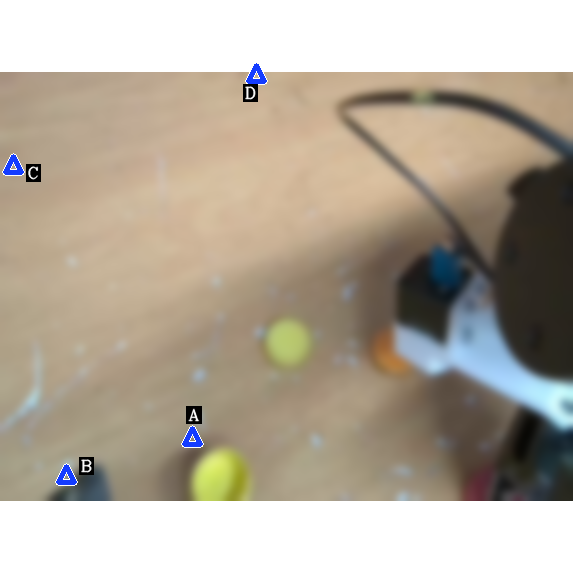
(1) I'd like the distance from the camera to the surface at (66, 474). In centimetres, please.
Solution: Approx. 28.4 centimeters.
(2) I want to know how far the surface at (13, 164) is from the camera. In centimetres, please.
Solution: Approx. 39.4 centimeters.
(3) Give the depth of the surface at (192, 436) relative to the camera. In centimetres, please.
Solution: Approx. 29.8 centimeters.
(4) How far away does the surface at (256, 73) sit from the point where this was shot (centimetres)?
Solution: Approx. 48.8 centimeters.
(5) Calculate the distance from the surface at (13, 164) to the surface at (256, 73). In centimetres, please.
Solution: Approx. 24.9 centimeters.
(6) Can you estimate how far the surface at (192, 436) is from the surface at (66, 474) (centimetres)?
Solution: Approx. 6.9 centimeters.
